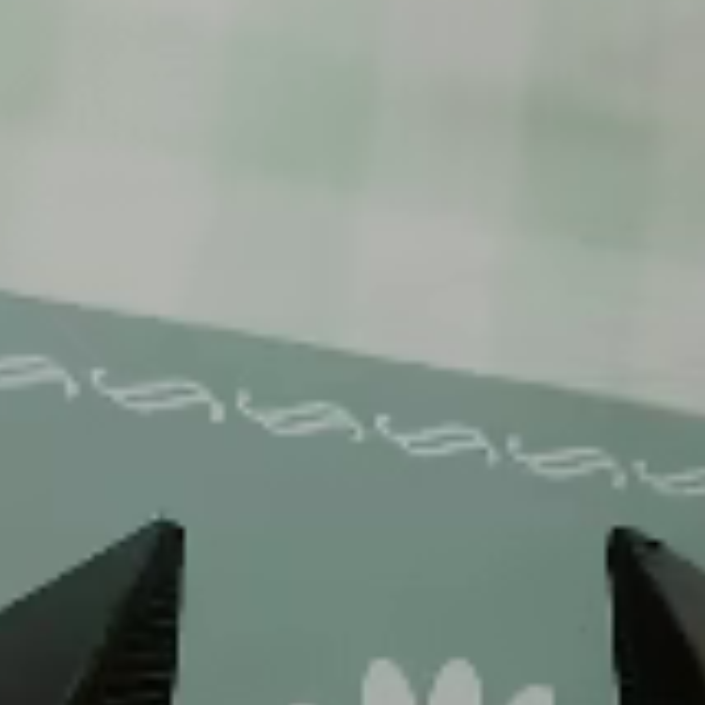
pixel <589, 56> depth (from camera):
42 centimeters
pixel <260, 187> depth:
39 centimeters
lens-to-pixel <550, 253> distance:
41 centimeters
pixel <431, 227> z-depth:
40 centimeters
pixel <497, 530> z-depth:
39 centimeters
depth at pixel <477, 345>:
40 centimeters
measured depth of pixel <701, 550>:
40 centimeters
